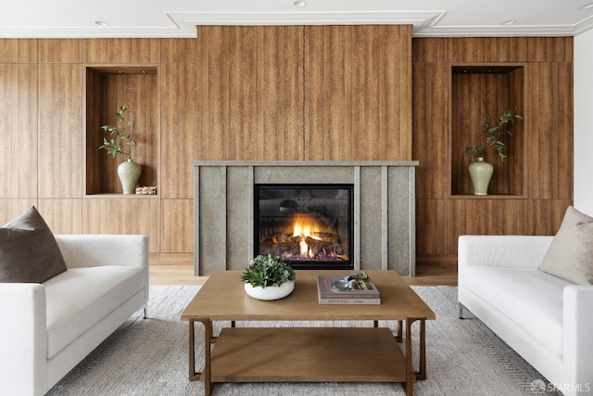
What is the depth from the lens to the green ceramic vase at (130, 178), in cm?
442.2
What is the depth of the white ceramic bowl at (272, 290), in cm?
188.5
